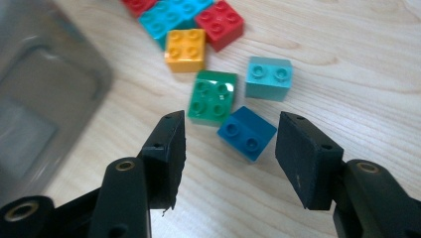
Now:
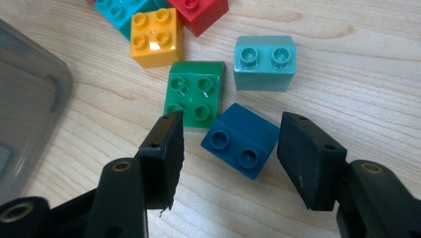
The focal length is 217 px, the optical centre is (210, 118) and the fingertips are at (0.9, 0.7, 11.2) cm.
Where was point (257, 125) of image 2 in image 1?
[259, 123]
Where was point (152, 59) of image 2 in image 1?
[181, 66]
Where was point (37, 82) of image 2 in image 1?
[82, 74]
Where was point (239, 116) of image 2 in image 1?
[246, 115]
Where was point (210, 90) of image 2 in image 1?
[226, 94]
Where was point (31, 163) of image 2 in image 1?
[70, 139]
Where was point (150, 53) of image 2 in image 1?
[181, 61]
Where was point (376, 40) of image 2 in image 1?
[354, 70]
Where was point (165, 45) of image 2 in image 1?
[193, 56]
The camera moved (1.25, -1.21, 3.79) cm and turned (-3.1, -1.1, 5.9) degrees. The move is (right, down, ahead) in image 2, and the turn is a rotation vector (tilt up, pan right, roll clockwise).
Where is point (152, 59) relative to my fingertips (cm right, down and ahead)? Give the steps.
Match in image 1: (181, 66)
Lens distortion: small
With the camera's turn undone = (181, 66) rotated by (3.1, 1.1, -5.9) degrees = (179, 57)
Shift in x = 179 − 152 = 27 px
Pixels from centre = 179 − 210 = -31 px
Depth = (focal length × move right − pixels from centre × move ahead) / shift = (217 × 1.25 − (-31) × 3.79) / 27 = (271.25 − (-117.49)) / 27 = 388.74 / 27 = 14.4 cm
Right of the camera = (x − centre x) × depth / focal length = (152 − 210) × 14.4 / 217 = -3.8 cm
Down from the camera = (y − centre y) × depth / focal length = (59 − 118) × 14.4 / 217 = -3.9 cm
From the fingertips = (right, down, depth) − fingertips = (-3.8, -3.9, 14.4) − (0.9, 0.7, 11.2) = (-4.7, -4.6, 3.2) cm
Between the fingers? no
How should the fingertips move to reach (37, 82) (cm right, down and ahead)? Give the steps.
Match in image 1: (82, 74)
Lens distortion: small
With the camera's turn undone = (82, 74) rotated by (3.1, 1.1, -5.9) degrees = (82, 75)
Shift in x = 82 − 37 = 45 px
Pixels from centre = 82 − 210 = -128 px
Depth = (focal length × move right − pixels from centre × move ahead) / shift = (217 × 1.25 − (-128) × 3.79) / 45 = (271.25 − (-485.12)) / 45 = 756.37 / 45 = 16.8 cm
Right of the camera ≈ -13.6 cm
Down from the camera ≈ -2.8 cm
From the fingertips = (right, down, depth) − fingertips = (-13.6, -2.8, 16.8) − (0.9, 0.7, 11.2) = (-14.5, -3.5, 5.6) cm
Between the fingers? no
